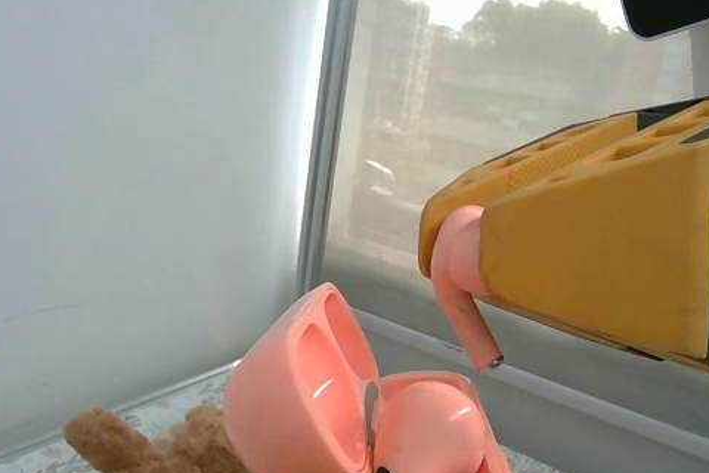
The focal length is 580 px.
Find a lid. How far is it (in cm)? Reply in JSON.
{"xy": [303, 390], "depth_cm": 7.1}
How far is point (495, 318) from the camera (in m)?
0.886
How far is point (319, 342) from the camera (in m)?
0.085
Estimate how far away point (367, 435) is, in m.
0.084
